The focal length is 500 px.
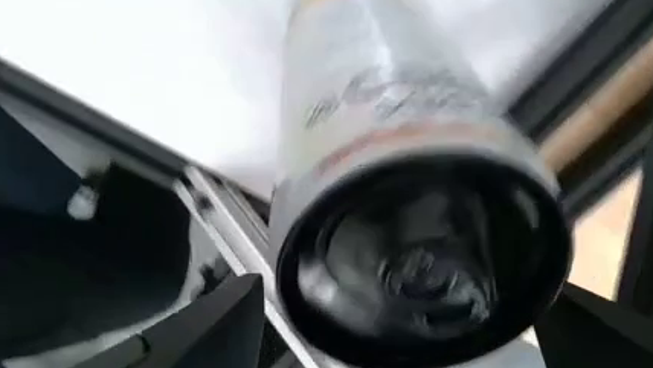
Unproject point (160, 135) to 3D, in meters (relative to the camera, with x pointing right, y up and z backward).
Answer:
(-0.081, 0.024, -0.250)

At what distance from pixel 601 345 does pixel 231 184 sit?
0.705 ft

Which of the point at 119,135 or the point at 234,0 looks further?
the point at 119,135

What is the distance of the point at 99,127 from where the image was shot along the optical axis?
0.242 m

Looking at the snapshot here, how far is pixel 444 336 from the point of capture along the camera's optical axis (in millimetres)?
97

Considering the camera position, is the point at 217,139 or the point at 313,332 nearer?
the point at 313,332

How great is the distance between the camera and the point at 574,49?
0.767 feet

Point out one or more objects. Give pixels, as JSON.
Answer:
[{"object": "pale canned beverage", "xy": [411, 177]}]

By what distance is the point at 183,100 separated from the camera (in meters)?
0.241

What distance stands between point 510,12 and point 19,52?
218 mm

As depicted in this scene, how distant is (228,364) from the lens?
0.276ft

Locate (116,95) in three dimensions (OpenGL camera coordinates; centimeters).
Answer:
(-9.7, 4.1, -23.8)

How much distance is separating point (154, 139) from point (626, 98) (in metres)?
0.242

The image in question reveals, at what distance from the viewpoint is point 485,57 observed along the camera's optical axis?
0.775 feet

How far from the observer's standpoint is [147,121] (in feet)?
0.808

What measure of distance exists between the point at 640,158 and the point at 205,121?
0.232m

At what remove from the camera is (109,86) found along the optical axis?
23.5cm

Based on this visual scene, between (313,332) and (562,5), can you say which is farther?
(562,5)
